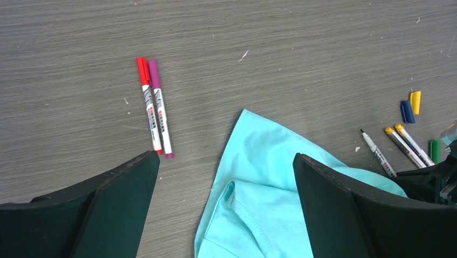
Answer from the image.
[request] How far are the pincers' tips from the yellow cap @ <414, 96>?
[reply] 42.1 centimetres from the fingertips.
